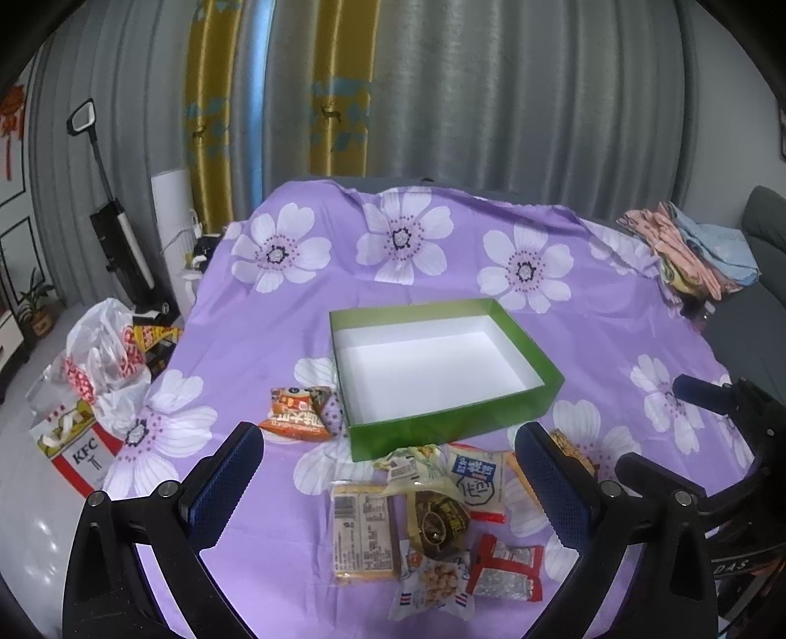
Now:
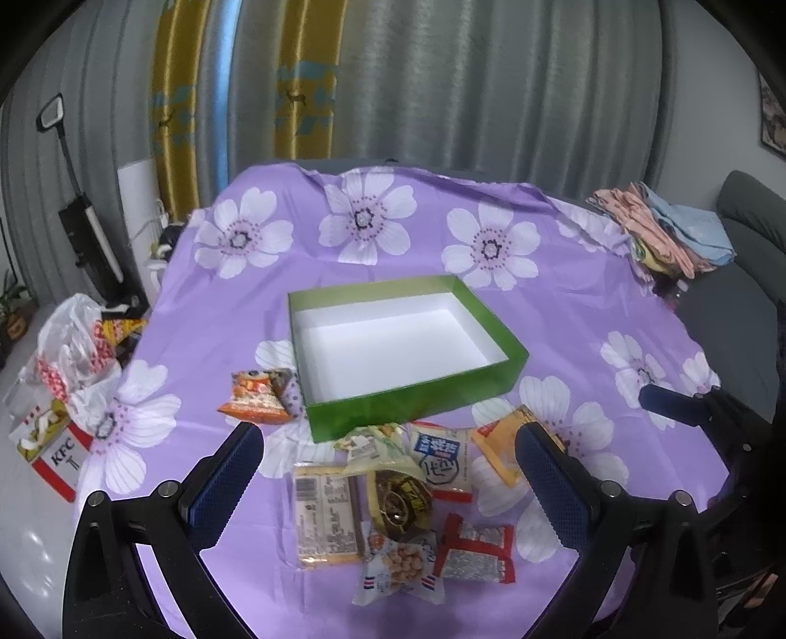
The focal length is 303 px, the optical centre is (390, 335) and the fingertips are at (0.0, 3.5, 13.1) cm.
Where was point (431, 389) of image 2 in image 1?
[469, 412]
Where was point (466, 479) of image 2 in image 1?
[501, 500]
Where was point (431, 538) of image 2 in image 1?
[465, 557]
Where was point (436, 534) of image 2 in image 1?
[471, 553]
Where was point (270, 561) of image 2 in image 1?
[304, 576]
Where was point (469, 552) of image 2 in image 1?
[501, 571]
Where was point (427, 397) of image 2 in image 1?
[465, 420]
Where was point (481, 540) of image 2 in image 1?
[513, 559]
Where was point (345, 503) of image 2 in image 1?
[383, 521]
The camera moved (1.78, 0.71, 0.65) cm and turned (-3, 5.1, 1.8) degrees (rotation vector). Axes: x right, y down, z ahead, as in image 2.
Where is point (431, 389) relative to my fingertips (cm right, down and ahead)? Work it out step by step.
Same point in image 1: (469, 412)
Lens distortion: too large to triangulate
Depth by eye ~ 31.2 cm
Right of the camera ~ 4.3 cm
Down from the camera ~ 5.7 cm
Offset = (right, down, depth) - fingertips = (4.3, 5.7, 31.2) - (0.0, 3.5, 13.1) = (4.3, 2.2, 18.1) cm
Between the fingers? no
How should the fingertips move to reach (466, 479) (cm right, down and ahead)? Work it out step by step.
Same point in image 1: (501, 500)
Lens distortion: too large to triangulate
Depth by eye ~ 27.6 cm
Right of the camera ~ 7.8 cm
Down from the camera ~ 14.6 cm
Offset = (right, down, depth) - fingertips = (7.8, 14.6, 27.6) - (0.0, 3.5, 13.1) = (7.8, 11.1, 14.5) cm
Between the fingers? no
